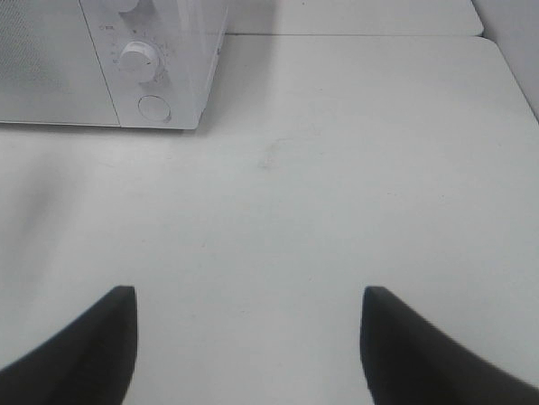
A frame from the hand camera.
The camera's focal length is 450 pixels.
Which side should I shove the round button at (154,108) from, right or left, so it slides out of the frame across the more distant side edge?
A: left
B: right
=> A
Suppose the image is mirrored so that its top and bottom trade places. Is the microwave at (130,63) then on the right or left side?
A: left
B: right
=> A
